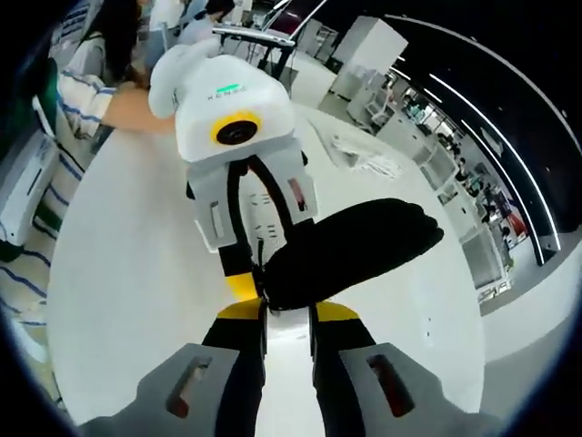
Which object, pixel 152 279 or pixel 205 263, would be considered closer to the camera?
pixel 152 279

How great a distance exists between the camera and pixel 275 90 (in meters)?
0.081

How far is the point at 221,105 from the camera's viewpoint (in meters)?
0.076

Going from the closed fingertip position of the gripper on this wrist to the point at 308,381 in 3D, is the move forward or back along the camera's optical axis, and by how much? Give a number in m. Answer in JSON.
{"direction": "forward", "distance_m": 0.024}

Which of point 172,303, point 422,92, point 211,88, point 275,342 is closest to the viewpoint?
point 211,88

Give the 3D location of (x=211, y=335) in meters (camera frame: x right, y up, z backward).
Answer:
(-0.035, -0.052, -0.067)

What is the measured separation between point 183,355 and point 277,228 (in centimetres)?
17.5

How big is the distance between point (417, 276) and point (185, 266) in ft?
1.389

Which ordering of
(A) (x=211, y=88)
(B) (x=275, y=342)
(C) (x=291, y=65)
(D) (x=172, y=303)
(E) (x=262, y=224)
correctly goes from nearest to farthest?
(A) (x=211, y=88), (D) (x=172, y=303), (B) (x=275, y=342), (E) (x=262, y=224), (C) (x=291, y=65)

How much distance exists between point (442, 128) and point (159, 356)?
5.014 meters

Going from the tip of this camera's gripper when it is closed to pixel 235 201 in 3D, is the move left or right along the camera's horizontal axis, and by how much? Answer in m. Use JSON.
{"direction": "left", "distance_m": 0.053}

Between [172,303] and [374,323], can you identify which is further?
[374,323]

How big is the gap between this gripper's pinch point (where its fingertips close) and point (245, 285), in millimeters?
45

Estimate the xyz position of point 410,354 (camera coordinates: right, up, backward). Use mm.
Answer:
(207, -236, -217)

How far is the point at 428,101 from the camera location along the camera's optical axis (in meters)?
2.905

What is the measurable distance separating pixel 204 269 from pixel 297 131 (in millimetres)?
374

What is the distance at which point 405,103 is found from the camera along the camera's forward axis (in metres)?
3.103

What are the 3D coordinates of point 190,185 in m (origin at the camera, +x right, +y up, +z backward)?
(-0.075, 0.024, -0.129)

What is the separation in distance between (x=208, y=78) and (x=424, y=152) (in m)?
2.421

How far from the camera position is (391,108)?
2.172 metres

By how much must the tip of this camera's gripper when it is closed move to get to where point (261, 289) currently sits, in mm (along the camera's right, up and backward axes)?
(-33, 2, -6)

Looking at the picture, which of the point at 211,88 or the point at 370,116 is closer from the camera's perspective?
the point at 211,88

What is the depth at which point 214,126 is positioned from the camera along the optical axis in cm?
8.3

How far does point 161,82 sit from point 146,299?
0.180 metres

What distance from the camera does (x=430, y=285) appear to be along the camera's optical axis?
1.121 ft

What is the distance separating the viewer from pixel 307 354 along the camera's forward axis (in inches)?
6.74

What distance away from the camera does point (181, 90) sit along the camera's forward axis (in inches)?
2.90
